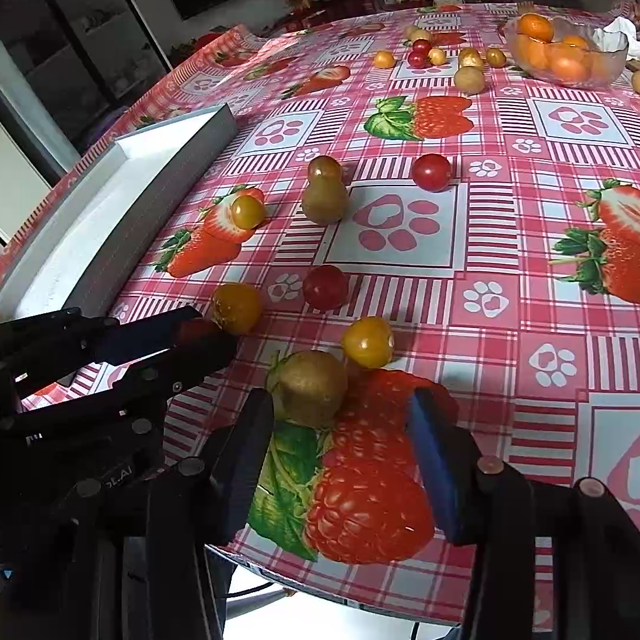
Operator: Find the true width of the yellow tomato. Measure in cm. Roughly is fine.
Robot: 2 centimetres
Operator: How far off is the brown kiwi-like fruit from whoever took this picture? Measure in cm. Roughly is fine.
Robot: 12 centimetres
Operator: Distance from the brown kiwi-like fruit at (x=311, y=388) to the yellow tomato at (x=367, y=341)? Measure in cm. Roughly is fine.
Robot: 3 centimetres
